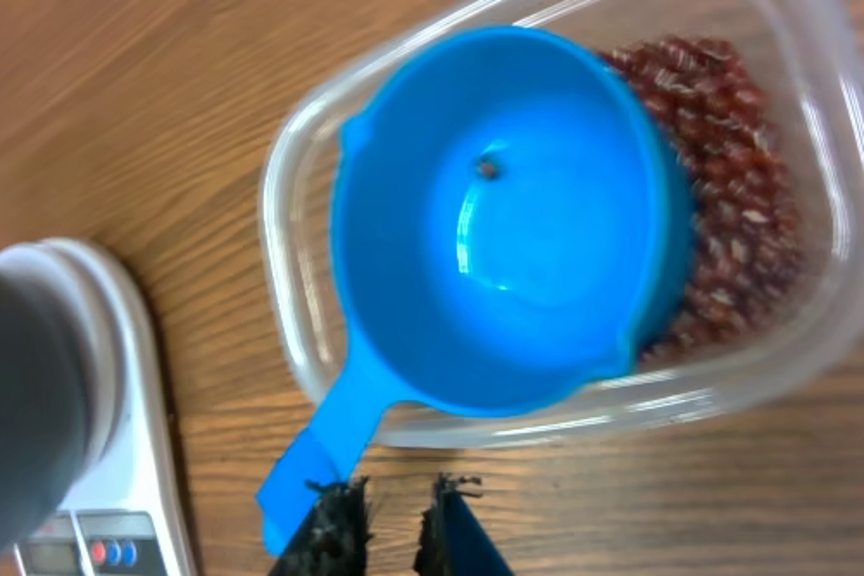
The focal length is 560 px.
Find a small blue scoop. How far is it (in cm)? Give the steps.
Location: (514, 204)
Edge pixels: (352, 120), (503, 415)
Size in the image = sqrt((503 - 352)^2 + (415 - 120)^2) = 331 px
True size ≈ 8.6 cm
Distance = focal length * true size / size in the image = 560 * 8.6 / 331 = 14.5 cm
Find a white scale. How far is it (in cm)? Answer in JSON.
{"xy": [107, 559], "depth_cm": 31.7}
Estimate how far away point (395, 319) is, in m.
0.154
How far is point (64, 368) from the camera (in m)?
0.268
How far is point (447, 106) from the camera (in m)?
0.148
